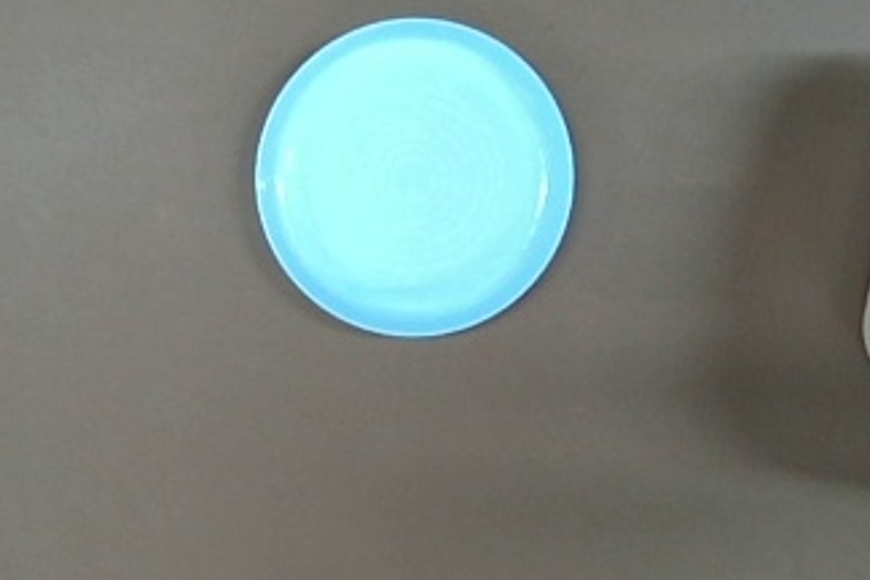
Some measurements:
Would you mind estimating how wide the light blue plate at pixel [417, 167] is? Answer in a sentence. Edge to edge, the light blue plate at pixel [417, 167] spans 7.3 inches.
